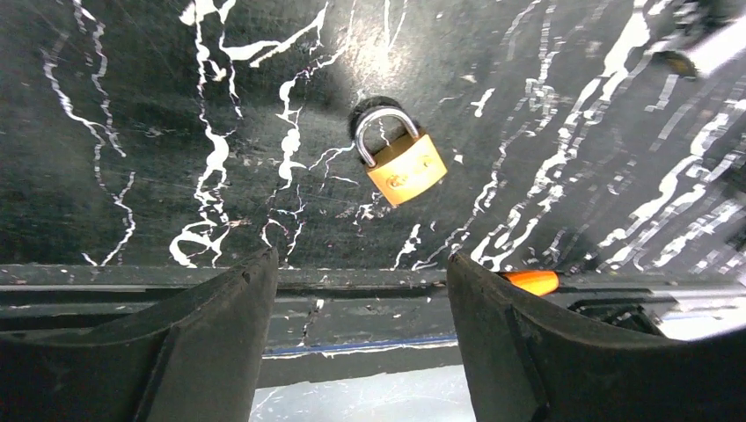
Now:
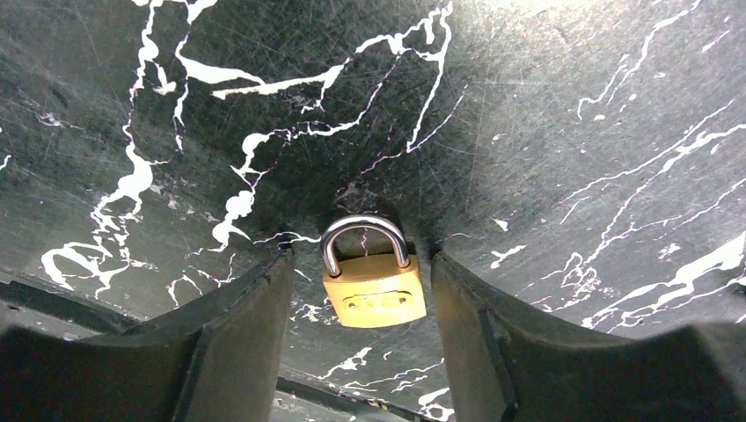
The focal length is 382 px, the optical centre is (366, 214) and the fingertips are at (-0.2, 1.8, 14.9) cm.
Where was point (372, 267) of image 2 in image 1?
[396, 149]
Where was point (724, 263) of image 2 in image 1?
[637, 41]
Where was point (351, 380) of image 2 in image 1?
[415, 261]
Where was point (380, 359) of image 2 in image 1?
[429, 231]
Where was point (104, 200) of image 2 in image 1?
[200, 179]
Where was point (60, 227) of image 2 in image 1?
[176, 215]
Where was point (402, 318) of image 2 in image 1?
[432, 180]
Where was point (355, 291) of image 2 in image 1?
[392, 170]
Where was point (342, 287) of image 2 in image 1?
[382, 170]
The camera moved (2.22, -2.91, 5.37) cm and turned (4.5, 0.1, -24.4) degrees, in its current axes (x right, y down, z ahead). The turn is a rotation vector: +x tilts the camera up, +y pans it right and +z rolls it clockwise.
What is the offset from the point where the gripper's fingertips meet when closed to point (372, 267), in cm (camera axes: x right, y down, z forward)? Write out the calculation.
In image 1: (396, 149)
Lens distortion: small
With the camera's turn undone = (396, 149) rotated by (-4.5, -0.1, 24.4) degrees = (413, 196)
Disparity in y = 196 - 267 = -71 px
Pixels from centre = 196 - 214 = -18 px
Depth = (focal length · move down - pixels from centre · move ahead) / disparity = (382 · (-2.91) - (-18) · 5.37) / (-71) = (-1111.62 - (-96.66)) / (-71) = -1014.96 / (-71) = 14.3 cm
Right of the camera = (x - centre x) · depth / focal length = (372 - 366) · 14.3 / 382 = 0.2 cm
Down from the camera = (y - centre y) · depth / focal length = (267 - 214) · 14.3 / 382 = 2.0 cm
From the fingertips = (right, down, depth) - fingertips = (0.2, 2.0, 14.3) - (-0.2, 1.8, 14.9) = (0.4, 0.2, -0.6) cm
Between the fingers? yes
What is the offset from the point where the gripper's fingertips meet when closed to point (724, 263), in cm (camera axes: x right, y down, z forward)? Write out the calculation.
In image 1: (637, 41)
Lens distortion: small
With the camera's turn undone = (637, 41) rotated by (-4.5, -0.1, 24.4) degrees = (671, 198)
Disparity in y = 198 - 263 = -65 px
Pixels from centre = 198 - 214 = -16 px
Depth = (focal length · move down - pixels from centre · move ahead) / disparity = (382 · (-2.91) - (-16) · 5.37) / (-65) = (-1111.62 - (-85.92)) / (-65) = -1025.7 / (-65) = 15.8 cm
Right of the camera ≈ 15.1 cm
Down from the camera ≈ 2.0 cm
From the fingertips = (right, down, depth) - fingertips = (15.1, 2.0, 15.8) - (-0.2, 1.8, 14.9) = (15.3, 0.2, 0.9) cm
Between the fingers? no
